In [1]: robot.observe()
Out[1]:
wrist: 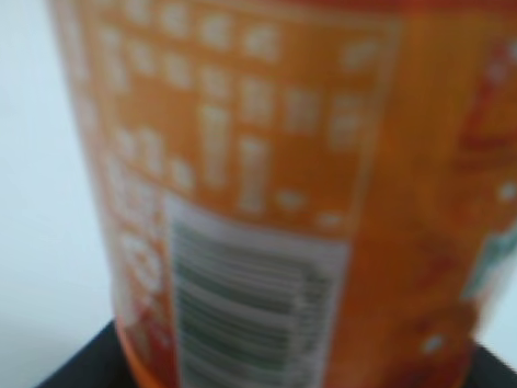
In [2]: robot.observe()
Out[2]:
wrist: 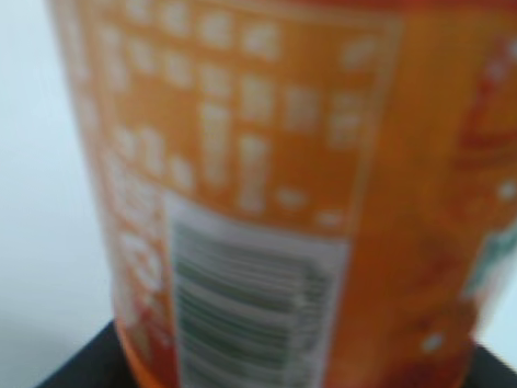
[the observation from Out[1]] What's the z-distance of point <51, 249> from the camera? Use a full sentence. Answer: From where the picture was taken, point <51, 249> is about 20.4 centimeters away.
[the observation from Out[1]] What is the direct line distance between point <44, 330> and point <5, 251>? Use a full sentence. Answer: The actual distance between point <44, 330> and point <5, 251> is close to 3.7 centimeters.
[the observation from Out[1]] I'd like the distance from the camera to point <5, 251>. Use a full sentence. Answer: The depth of point <5, 251> is 20.0 centimeters.
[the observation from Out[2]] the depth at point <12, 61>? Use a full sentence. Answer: Point <12, 61> is at a depth of 27.5 centimeters.
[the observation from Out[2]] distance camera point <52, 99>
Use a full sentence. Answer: The camera sees point <52, 99> at a depth of 26.0 centimeters.
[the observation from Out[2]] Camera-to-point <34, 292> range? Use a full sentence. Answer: The distance from the camera to point <34, 292> is 19.1 centimeters.
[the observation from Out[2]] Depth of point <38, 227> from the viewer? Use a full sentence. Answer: Point <38, 227> appears at a camera distance of 21.0 centimeters.
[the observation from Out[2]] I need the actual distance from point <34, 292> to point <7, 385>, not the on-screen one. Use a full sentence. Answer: The straight-line distance between point <34, 292> and point <7, 385> is 3.3 centimeters.
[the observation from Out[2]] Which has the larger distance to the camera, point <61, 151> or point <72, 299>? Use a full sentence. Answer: Checking point <61, 151> against point <72, 299>, the farther from the camera turns out to be point <61, 151>.
